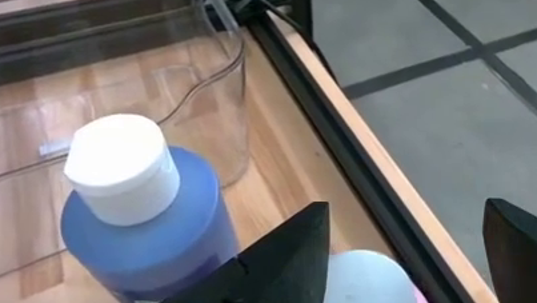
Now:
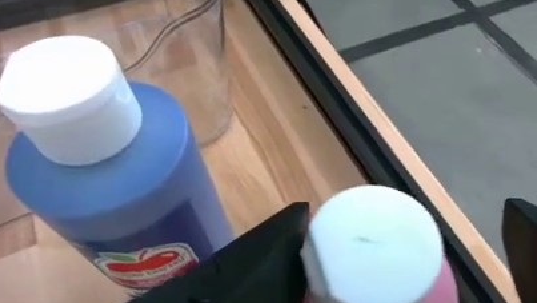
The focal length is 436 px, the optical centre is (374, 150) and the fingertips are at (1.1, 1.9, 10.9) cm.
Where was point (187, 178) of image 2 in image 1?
[215, 233]
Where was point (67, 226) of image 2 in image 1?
[110, 277]
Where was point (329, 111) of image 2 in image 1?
[341, 159]
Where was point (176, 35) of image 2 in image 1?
[204, 90]
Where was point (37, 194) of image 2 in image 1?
[89, 249]
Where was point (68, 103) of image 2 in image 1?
[124, 177]
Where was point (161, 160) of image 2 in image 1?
[196, 221]
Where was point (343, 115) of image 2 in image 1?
[354, 164]
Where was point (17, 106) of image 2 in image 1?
[82, 179]
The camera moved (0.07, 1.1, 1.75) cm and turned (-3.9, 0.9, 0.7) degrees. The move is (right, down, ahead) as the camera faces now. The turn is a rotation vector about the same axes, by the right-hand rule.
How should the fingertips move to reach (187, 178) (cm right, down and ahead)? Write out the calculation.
Match in image 1: (215, 233)
Lens distortion: small
Corrected for the turn = (215, 233) rotated by (3.9, -0.9, -0.7) degrees = (210, 205)
Shift in y = 205 - 178 = 27 px
Pixels from centre = 205 - 150 = 55 px
Depth = (focal length * move down - pixels from centre * move ahead) / shift = (436 * 1.1 - 55 * 1.75) / 27 = (479.6 - 96.25) / 27 = 383.35 / 27 = 14.2 cm
Right of the camera = (x - centre x) * depth / focal length = (187 - 374) * 14.2 / 436 = -6.1 cm
Down from the camera = (y - centre y) * depth / focal length = (178 - 150) * 14.2 / 436 = 0.9 cm
Offset = (right, down, depth) - fingertips = (-6.1, 0.9, 14.2) - (1.1, 1.9, 10.9) = (-7.2, -1.0, 3.3) cm
Would the fingertips close on that exact spot? no
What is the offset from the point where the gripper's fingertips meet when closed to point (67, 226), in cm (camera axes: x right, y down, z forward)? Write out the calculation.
Match in image 1: (110, 277)
Lens distortion: small
Corrected for the turn = (110, 277) rotated by (3.9, -0.9, -0.7) degrees = (107, 250)
Shift in x = 107 - 67 = 40 px
Pixels from centre = 107 - 374 = -267 px
Depth = (focal length * move right - pixels from centre * move ahead) / shift = (436 * 0.07 - (-267) * 1.75) / 40 = (30.52 - (-467.25)) / 40 = 497.77 / 40 = 12.4 cm
Right of the camera: about -8.9 cm
Down from the camera: about 2.2 cm
Offset = (right, down, depth) - fingertips = (-8.9, 2.2, 12.4) - (1.1, 1.9, 10.9) = (-10.0, 0.3, 1.5) cm
Would the fingertips close on that exact spot? no
